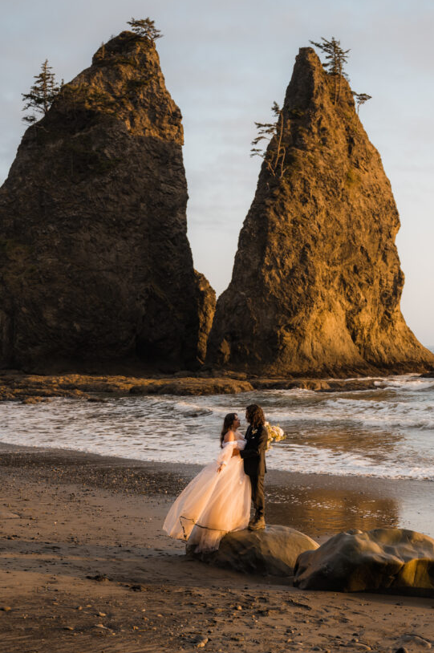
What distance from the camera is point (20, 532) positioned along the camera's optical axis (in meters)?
8.49

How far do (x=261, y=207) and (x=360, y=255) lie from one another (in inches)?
414

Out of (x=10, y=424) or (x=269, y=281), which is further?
(x=269, y=281)

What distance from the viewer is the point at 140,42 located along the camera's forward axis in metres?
60.7

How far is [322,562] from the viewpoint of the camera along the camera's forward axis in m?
6.69

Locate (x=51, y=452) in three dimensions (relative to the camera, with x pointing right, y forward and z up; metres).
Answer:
(-4.11, 16.63, -3.14)

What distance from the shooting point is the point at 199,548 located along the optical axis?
7.62 meters

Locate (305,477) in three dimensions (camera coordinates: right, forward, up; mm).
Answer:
(1773, 13454, -3038)

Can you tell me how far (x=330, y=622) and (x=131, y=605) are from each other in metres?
1.67

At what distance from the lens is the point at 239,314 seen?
5080 cm

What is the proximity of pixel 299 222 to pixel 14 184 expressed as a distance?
23.8 m

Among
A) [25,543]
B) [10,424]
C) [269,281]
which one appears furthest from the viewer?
[269,281]

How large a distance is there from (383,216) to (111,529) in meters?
55.0

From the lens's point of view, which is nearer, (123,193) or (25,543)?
(25,543)

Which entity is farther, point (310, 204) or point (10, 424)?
point (310, 204)

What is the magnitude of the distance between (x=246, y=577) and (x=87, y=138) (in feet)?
175

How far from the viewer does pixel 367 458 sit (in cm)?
1561

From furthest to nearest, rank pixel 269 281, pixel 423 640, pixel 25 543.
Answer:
pixel 269 281, pixel 25 543, pixel 423 640

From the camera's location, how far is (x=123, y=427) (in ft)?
71.3

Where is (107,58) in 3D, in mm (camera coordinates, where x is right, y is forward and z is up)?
(-9858, 60547, 24060)

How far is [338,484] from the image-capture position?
1273 centimetres

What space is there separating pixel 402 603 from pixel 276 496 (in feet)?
17.8

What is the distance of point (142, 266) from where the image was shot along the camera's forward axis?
181ft
